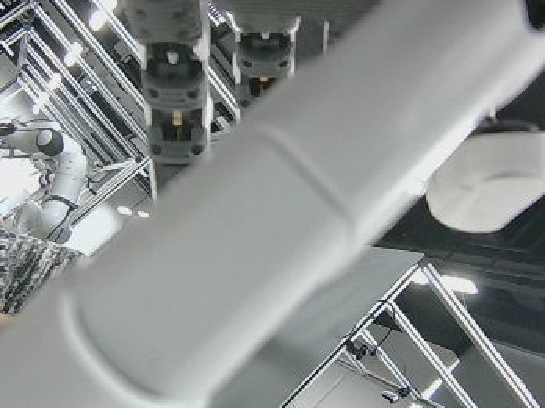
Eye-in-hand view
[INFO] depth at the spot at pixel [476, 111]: 7.5 centimetres
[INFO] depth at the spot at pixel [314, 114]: 6.9 centimetres
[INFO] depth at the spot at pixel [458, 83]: 7.2 centimetres
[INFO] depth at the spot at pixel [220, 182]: 6.9 centimetres
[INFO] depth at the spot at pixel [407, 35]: 7.1 centimetres
